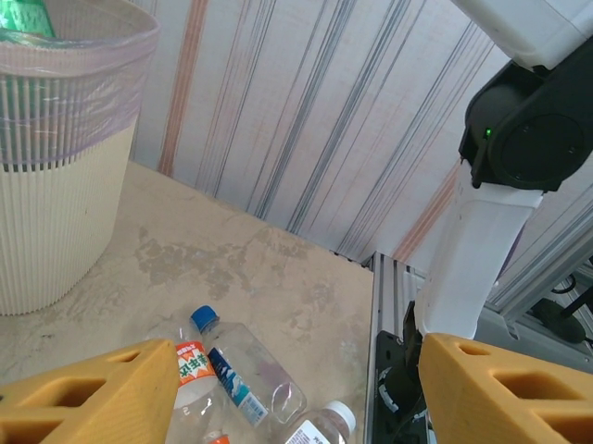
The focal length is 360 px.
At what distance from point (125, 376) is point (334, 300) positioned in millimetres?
545

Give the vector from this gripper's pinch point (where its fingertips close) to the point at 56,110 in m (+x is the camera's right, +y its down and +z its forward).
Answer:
(-0.177, -0.116, 0.173)

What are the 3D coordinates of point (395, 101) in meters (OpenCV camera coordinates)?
(0.171, -0.198, 0.602)

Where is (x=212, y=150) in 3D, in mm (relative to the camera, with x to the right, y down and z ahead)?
(-160, -138, 720)

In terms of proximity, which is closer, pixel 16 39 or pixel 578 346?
pixel 16 39

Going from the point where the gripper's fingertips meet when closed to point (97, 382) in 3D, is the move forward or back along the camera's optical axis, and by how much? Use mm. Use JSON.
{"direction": "back", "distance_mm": 24}

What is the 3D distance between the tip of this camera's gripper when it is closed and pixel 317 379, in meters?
0.41

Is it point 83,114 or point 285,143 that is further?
point 285,143

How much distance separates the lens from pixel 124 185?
62.7cm

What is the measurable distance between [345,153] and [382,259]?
9.24 inches

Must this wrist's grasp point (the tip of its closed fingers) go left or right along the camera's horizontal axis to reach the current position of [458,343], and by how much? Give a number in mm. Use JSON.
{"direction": "right", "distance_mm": 37}

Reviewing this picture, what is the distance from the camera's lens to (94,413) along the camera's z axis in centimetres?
5.9

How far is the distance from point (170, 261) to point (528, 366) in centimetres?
51.6

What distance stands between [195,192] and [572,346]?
0.84 m

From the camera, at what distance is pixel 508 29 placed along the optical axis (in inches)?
9.37

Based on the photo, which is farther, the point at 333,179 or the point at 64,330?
the point at 333,179

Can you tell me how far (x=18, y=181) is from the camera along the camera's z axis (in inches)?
11.29

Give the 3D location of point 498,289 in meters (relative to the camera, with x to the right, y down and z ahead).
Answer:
(0.422, 0.145, 0.737)

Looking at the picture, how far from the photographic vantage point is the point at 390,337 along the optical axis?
0.56 meters

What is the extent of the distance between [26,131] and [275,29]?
1.445 feet

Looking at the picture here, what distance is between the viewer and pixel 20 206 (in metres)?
0.30

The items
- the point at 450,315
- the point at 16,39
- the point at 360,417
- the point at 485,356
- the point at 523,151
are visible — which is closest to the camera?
the point at 485,356

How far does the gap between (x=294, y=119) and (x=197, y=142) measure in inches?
8.06

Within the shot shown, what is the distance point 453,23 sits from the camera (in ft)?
1.74

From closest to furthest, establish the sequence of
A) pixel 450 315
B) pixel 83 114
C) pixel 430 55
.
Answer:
pixel 83 114
pixel 450 315
pixel 430 55

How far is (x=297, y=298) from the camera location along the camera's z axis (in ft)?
1.87

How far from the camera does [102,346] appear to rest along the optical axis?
1.312 ft
